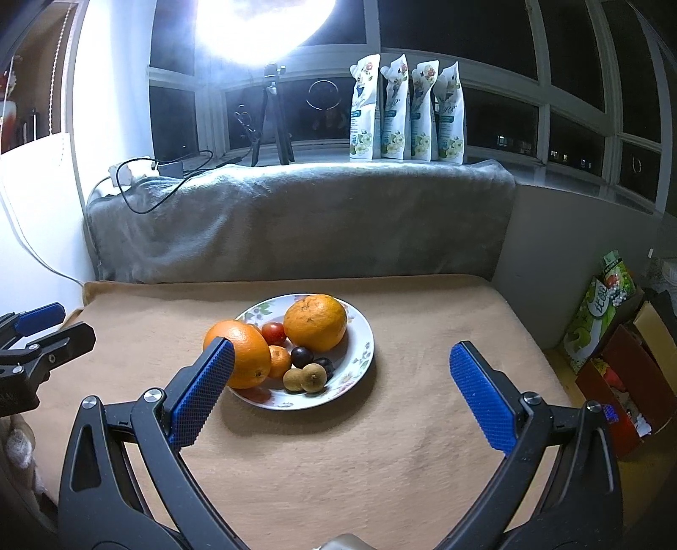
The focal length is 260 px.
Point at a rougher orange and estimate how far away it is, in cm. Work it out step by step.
Location: (315, 322)
Endpoints: (286, 311), (345, 332)
Size in pixels = √((345 − 286)² + (332 − 311)²) = 63 px
Real size ≈ 7.2 cm
Depth = focal length × real size ÷ size in pixels = 260 × 7.2 ÷ 63 = 29.7 cm
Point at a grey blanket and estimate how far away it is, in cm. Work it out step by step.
Location: (296, 220)
Endpoints: (299, 163), (301, 278)
Size in pixels = √((301 − 299)² + (278 − 163)²) = 115 px
Real size ≈ 17.8 cm
Depth = focal length × real size ÷ size in pixels = 260 × 17.8 ÷ 115 = 40.2 cm
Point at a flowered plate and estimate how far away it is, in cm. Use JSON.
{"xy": [360, 364], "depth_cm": 25.7}
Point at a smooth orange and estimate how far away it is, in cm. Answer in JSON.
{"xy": [243, 353], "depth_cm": 20.9}
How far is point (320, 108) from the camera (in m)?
0.985
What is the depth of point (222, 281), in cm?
40.8
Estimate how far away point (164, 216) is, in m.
0.361
